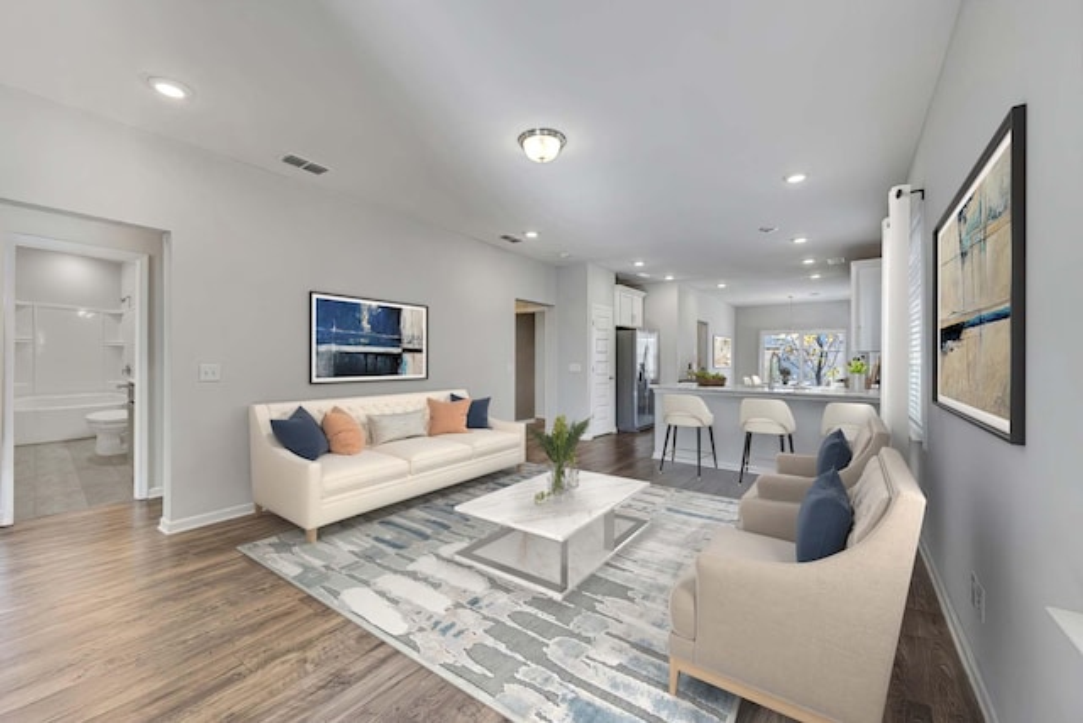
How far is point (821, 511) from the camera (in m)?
1.521
